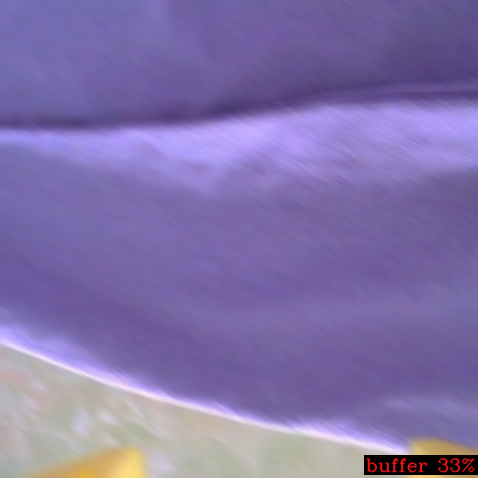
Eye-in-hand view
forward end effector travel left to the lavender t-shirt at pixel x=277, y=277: 0.071 metres
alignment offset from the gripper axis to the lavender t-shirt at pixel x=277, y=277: right: 0.001 metres, then up: 0.003 metres
